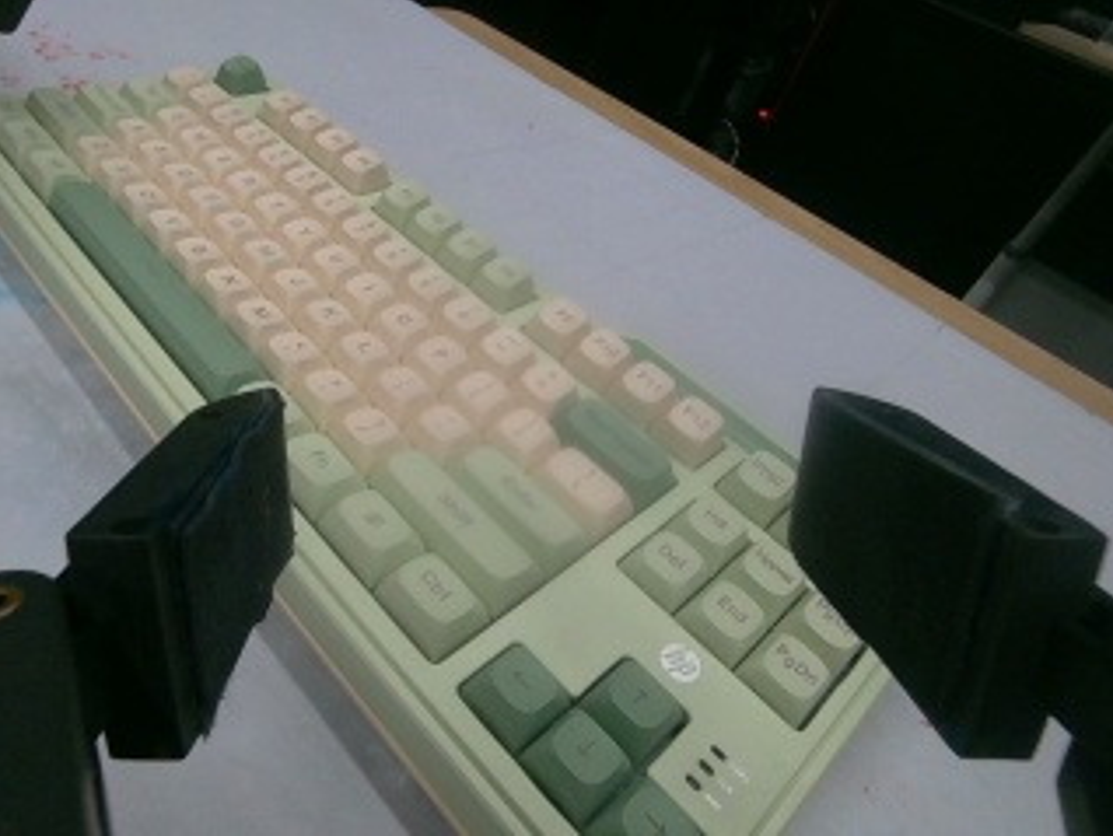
Is the strip of image to the left of the green space bar narrower than the strip to its right? Answer: yes
If a robot told to pick up whichever of the Ctrl key @ (428, 599) or the green space bar is on the right grabbed the wrong one, which did it grab? Answer: the green space bar
If pixel rows were numbered from the bottom of the photo upward, which of the green space bar or the Ctrl key @ (428, 599) would sit on a lower-numbered row? Answer: the Ctrl key
If this image loads line by line from the top down, which of the green space bar or the Ctrl key @ (428, 599) appears on screen first? Answer: the green space bar
